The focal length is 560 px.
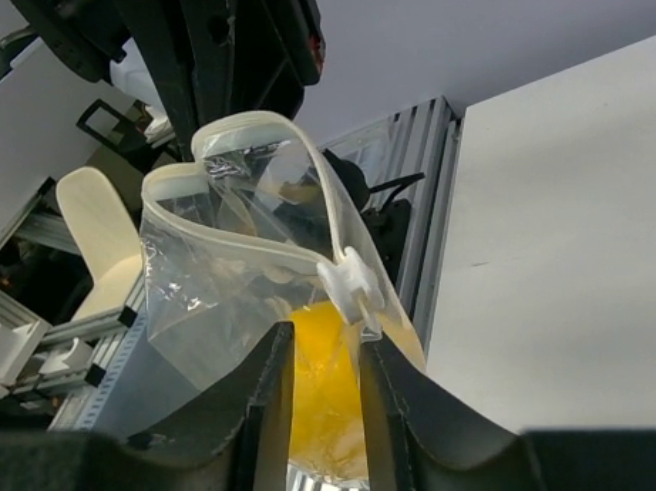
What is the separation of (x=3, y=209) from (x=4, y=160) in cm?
19.6

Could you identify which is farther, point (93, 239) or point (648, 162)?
point (93, 239)

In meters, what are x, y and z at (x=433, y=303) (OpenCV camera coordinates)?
(0.102, 0.057, 0.540)

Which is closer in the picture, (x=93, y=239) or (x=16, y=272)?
(x=93, y=239)

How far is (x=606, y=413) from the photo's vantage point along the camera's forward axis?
0.373 meters

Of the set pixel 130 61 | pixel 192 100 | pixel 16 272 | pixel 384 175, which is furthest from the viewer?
pixel 16 272

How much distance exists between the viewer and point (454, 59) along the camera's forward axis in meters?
0.746

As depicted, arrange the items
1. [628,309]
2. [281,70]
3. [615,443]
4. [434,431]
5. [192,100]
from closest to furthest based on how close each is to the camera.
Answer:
[615,443]
[434,431]
[192,100]
[281,70]
[628,309]

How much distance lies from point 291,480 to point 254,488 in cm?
44.8

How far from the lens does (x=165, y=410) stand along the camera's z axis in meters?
0.678

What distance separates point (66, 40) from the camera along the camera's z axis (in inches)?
18.85

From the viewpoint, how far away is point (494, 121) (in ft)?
2.208

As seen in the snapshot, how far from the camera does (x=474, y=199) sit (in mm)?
601

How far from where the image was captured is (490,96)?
77.3 centimetres

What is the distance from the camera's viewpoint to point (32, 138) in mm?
2255

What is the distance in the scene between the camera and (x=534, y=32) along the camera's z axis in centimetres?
69.1

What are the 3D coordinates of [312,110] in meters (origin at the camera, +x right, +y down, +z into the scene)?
(-0.024, -0.209, 0.869)

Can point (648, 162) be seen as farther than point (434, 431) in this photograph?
Yes

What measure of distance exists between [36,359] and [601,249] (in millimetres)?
950

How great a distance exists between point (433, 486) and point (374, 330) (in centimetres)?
8.6

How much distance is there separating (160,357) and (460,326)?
1.486 ft

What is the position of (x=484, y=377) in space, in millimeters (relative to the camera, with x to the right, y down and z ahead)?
(127, 107, 447)

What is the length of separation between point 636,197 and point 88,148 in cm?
237.6
